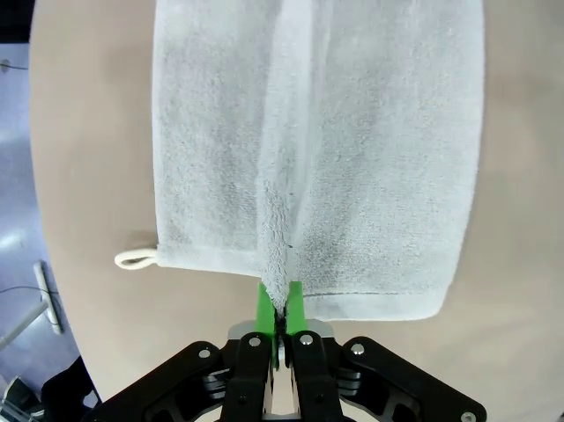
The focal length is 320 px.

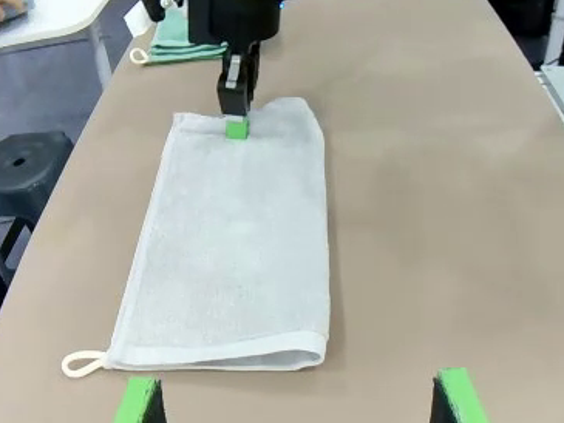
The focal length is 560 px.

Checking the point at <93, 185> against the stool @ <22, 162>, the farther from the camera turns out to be the stool @ <22, 162>.
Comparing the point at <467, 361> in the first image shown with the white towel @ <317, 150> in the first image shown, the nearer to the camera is the white towel @ <317, 150> in the first image shown.
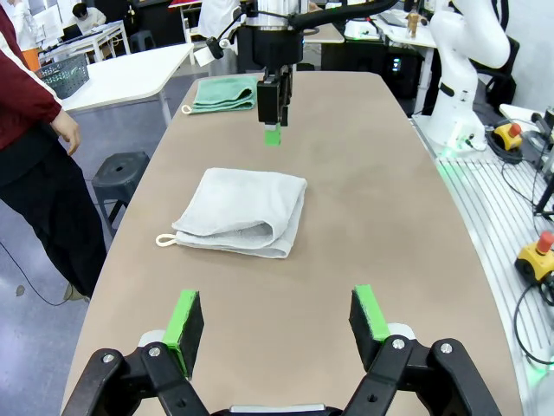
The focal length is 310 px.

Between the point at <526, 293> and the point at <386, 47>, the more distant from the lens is the point at <386, 47>.
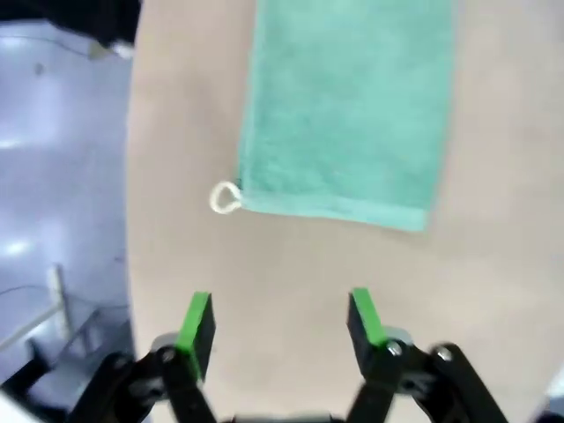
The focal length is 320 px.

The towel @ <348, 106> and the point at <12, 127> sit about 1991 mm from each other.
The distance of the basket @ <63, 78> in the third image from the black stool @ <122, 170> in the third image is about 540 mm.
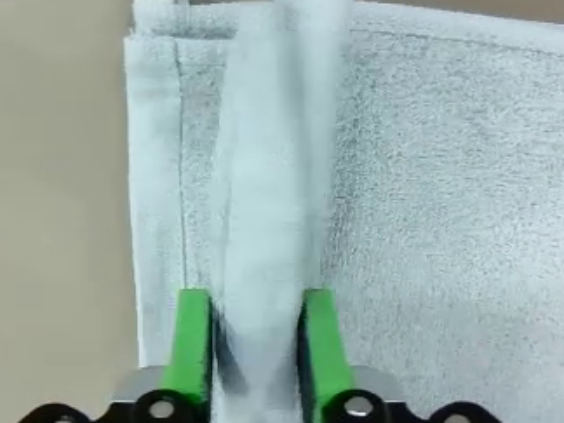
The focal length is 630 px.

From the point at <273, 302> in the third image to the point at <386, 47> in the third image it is 2000 mm.
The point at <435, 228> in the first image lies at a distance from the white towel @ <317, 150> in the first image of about 86 mm.
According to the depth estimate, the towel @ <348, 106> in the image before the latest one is 257 mm from the camera.
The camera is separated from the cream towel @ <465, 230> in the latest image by 165 mm.
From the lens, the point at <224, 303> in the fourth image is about 329 mm away.
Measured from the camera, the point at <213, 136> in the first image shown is 176 mm away.
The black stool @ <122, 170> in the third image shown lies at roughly 1401 mm from the camera.
